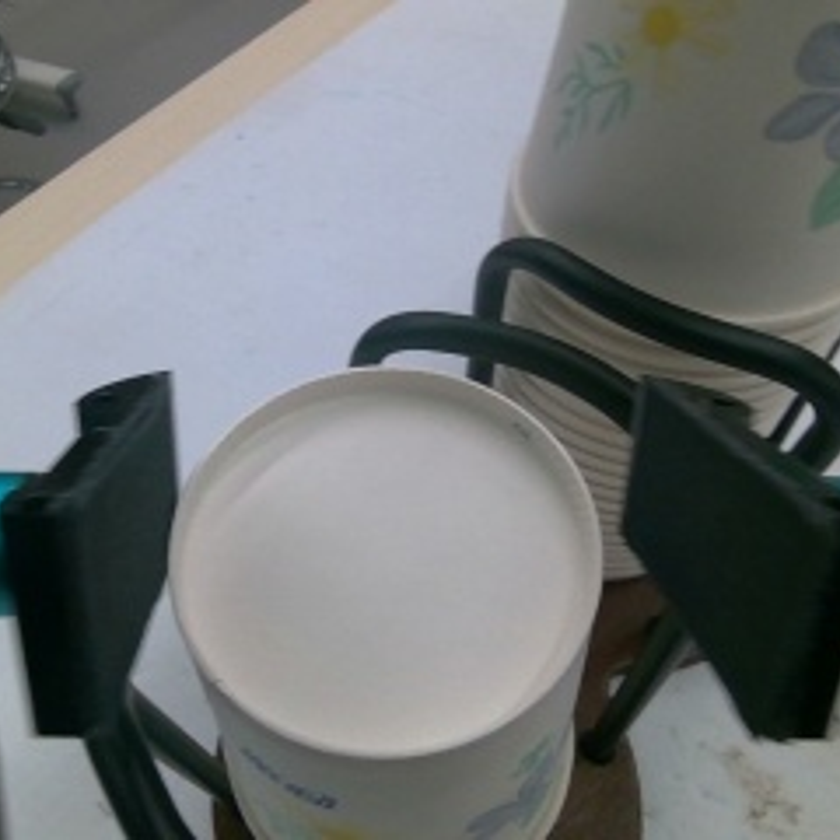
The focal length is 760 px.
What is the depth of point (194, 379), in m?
0.29
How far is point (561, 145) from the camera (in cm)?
12.9
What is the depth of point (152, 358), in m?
0.30
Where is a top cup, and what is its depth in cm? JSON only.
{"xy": [386, 561], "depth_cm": 9.9}
